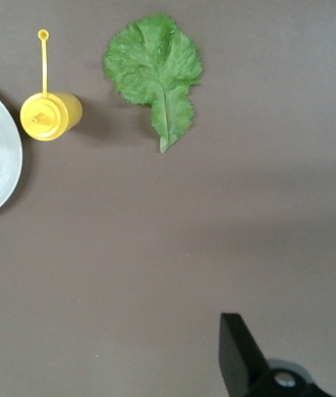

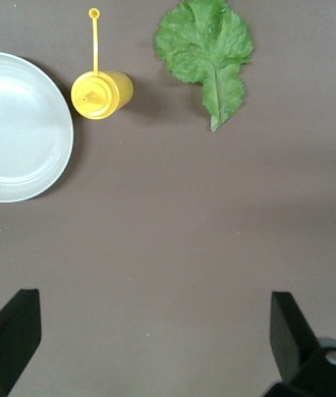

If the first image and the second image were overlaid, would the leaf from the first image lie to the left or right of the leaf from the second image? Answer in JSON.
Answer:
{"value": "left"}
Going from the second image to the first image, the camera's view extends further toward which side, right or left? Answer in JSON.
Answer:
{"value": "right"}
